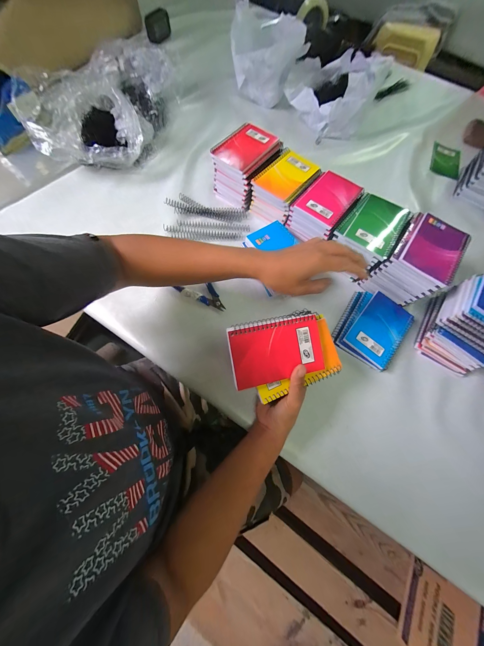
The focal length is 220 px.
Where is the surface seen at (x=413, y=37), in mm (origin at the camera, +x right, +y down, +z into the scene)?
(948, -1570, 1197)

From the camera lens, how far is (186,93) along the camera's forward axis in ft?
1.923

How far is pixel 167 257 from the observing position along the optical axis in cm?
29.7

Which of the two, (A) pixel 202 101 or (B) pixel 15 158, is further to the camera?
(A) pixel 202 101

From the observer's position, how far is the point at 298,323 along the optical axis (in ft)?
1.002

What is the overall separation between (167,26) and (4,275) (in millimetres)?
1041

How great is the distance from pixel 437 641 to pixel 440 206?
4.007 feet

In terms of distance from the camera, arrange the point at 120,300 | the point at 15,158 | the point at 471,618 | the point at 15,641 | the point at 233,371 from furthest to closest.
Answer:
the point at 471,618 > the point at 15,158 > the point at 120,300 > the point at 233,371 > the point at 15,641

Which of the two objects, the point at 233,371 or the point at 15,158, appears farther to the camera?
the point at 15,158

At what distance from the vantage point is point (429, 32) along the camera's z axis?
1.160m

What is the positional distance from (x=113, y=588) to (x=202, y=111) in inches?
36.22

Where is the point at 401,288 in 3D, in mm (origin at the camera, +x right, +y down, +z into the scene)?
(287, -63, 392)

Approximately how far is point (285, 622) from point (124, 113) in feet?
4.903

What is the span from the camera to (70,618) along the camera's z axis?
0.153 metres

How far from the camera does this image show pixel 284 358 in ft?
0.985

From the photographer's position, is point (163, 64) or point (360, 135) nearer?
point (163, 64)

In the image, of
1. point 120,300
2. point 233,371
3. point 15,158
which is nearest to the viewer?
point 233,371

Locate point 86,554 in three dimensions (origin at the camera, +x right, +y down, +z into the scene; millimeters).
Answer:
(-127, 188, 177)

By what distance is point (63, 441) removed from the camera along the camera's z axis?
0.201 metres

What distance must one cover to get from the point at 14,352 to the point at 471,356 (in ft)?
1.987

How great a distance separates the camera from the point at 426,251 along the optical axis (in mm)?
366

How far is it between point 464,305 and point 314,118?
59.4 centimetres

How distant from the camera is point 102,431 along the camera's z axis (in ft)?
0.768
